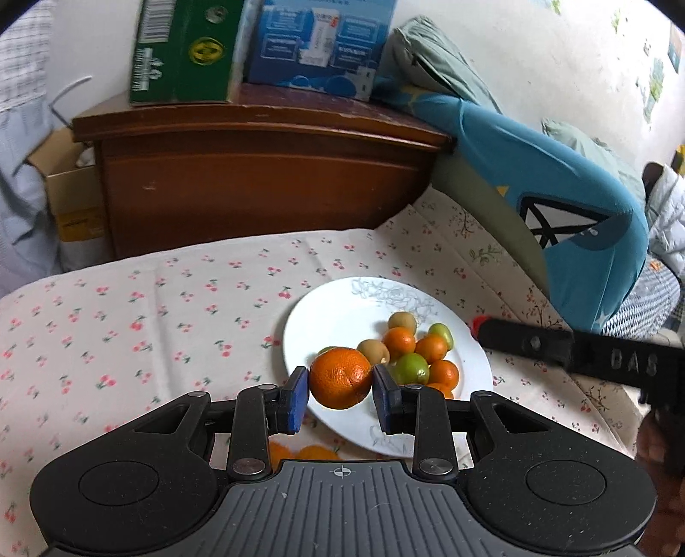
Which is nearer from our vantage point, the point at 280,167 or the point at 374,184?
the point at 280,167

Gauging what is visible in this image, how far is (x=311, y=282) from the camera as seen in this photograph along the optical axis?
1.148 feet

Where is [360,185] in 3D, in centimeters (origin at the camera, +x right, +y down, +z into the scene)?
(2.3, -15.0, 41.9)

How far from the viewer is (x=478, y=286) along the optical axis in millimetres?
374

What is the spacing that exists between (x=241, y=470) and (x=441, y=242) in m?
0.40

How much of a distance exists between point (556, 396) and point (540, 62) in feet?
3.53

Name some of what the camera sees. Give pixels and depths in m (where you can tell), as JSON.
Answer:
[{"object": "green carton", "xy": [184, 52], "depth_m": 0.217}, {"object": "cardboard box", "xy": [73, 189]}, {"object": "blue carton", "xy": [321, 43], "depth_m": 0.434}, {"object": "grey-green pillow", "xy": [433, 60], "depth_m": 0.395}, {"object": "cherry-print cloth", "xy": [150, 309], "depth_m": 0.265}, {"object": "blue pillow", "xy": [557, 206], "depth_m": 0.275}]

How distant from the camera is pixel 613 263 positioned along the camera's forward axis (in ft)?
0.74

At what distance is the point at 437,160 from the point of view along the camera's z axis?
1.450 ft

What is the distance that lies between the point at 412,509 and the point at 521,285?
1.114 feet

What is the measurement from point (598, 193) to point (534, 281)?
125 millimetres

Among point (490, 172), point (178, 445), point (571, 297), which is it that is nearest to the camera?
point (178, 445)

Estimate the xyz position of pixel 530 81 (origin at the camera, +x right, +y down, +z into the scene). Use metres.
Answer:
(0.623, -0.714, 0.747)

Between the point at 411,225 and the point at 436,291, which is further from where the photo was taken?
the point at 411,225

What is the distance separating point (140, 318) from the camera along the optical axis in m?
0.26

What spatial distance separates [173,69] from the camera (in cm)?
22.5

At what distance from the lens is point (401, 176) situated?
43.1cm

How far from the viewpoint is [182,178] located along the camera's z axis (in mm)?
321
